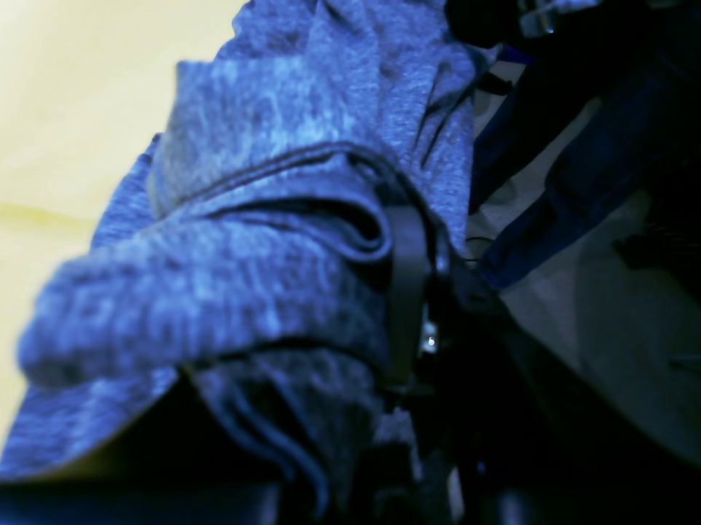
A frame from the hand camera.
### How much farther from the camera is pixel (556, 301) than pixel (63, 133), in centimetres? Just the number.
108.9

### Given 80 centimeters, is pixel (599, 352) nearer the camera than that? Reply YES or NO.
NO

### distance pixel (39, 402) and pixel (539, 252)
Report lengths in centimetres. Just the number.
100.1

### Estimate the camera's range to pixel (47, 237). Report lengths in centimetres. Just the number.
16.5

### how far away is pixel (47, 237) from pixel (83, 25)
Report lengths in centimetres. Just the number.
11.3

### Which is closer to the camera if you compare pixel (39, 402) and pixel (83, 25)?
pixel (39, 402)

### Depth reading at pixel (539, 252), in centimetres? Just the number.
95.4

